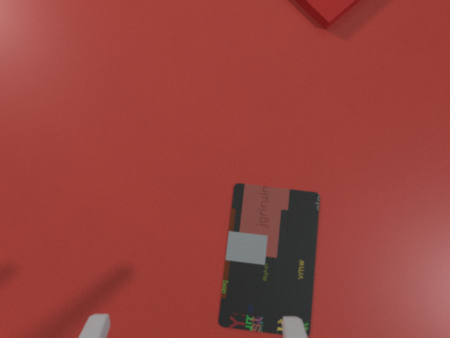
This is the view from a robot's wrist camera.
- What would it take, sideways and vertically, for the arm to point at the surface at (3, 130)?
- left by 13.5 cm and up by 1.8 cm
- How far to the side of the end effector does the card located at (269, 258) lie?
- right by 3.6 cm
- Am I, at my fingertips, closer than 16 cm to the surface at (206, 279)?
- yes
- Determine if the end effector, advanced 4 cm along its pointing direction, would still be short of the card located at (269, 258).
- yes
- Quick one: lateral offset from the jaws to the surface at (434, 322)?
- right by 13.3 cm
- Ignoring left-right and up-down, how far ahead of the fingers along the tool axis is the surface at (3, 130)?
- 14.0 cm
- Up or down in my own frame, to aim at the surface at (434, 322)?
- down
